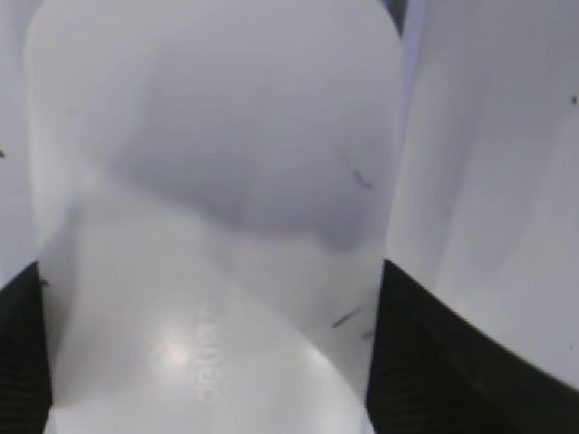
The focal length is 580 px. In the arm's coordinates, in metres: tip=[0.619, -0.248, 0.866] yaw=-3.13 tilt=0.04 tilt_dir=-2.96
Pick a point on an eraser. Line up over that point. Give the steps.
Eraser: pixel (210, 222)
Where the gripper would land: (206, 298)
Error right in the image ≈ -0.001 m
Error up in the image ≈ 0.024 m
Image right, in the arm's axes = (cos(yaw), sin(yaw)) = (cos(-3.13), sin(-3.13)) = (-1.000, -0.012)
Image up, in the arm's axes = (-sin(yaw), cos(yaw)) = (0.012, -1.000)
Move = error right × image right + error up × image up = -0.001 × (-1.000, -0.012) + 0.024 × (0.012, -1.000) = (0.001, -0.024) m
New position = tip + move = (0.619, -0.248) + (0.001, -0.024) = (0.620, -0.272) m
Length of the move = √(0.001² + (-0.024)²) = 0.024 m
Lined up already (within 0.02 m)? 0.024 ≥ 0.02, so no
